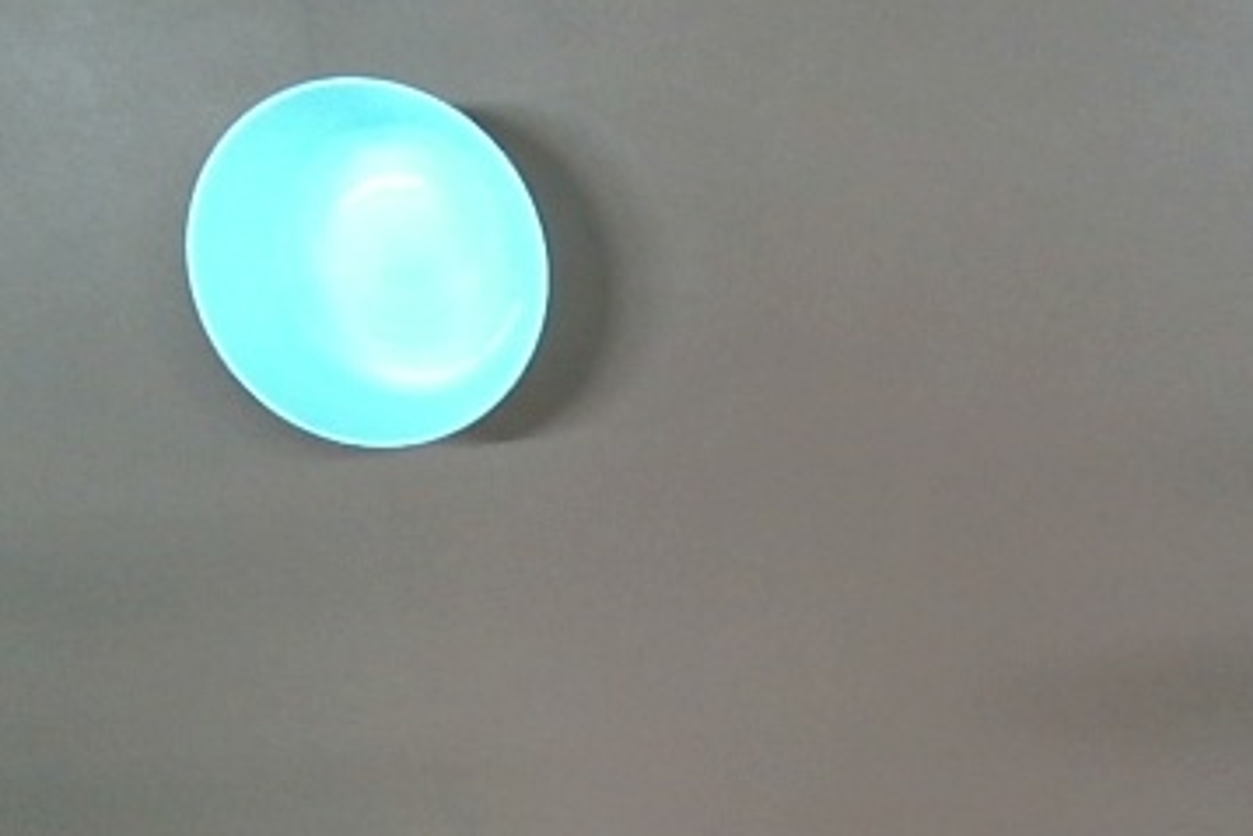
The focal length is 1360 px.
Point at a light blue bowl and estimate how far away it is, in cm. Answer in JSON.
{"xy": [369, 257], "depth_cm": 48.4}
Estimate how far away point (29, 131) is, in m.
0.475
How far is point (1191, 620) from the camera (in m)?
0.524
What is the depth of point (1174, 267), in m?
0.485
